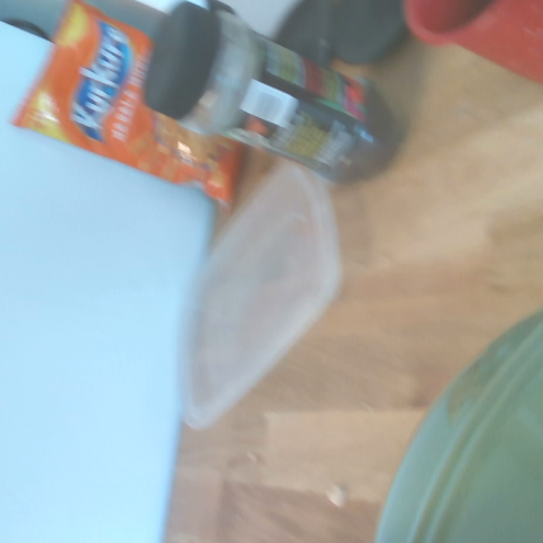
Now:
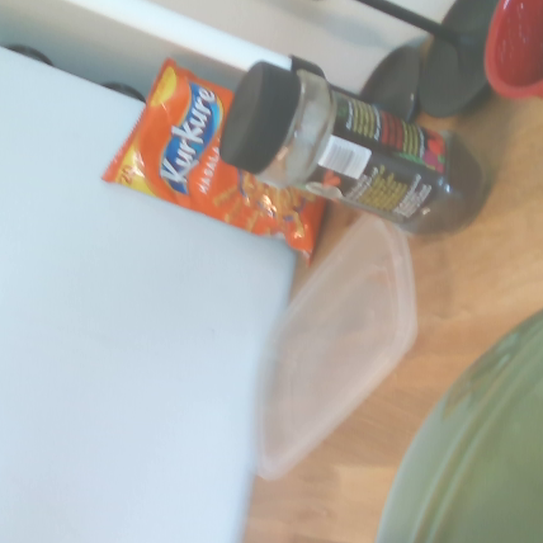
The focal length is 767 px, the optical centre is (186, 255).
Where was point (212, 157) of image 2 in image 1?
[125, 102]
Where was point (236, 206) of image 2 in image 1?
[152, 153]
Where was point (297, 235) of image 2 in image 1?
[213, 183]
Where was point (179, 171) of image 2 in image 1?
[91, 116]
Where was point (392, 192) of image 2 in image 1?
[314, 139]
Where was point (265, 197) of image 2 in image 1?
[180, 144]
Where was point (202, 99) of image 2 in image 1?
[111, 39]
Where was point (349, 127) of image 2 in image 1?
[272, 72]
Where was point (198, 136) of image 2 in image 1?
[109, 78]
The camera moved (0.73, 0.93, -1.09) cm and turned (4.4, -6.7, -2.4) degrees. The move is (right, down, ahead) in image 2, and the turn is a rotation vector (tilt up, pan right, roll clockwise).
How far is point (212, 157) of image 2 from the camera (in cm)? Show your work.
Match in image 1: (125, 102)
Lens distortion: small
With the camera's turn undone = (125, 102) rotated by (-4.4, 6.7, 2.4) degrees = (220, 162)
Shift in x = 220 - 212 = 8 px, too small to triangulate
Depth by eye ≈ 66.5 cm
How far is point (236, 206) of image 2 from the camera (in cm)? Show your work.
Match in image 1: (152, 153)
Lens distortion: small
With the camera's turn undone = (152, 153) rotated by (-4.4, 6.7, 2.4) degrees = (245, 213)
Shift in x = 245 - 236 = 9 px, too small to triangulate
Depth by eye ≈ 67.9 cm
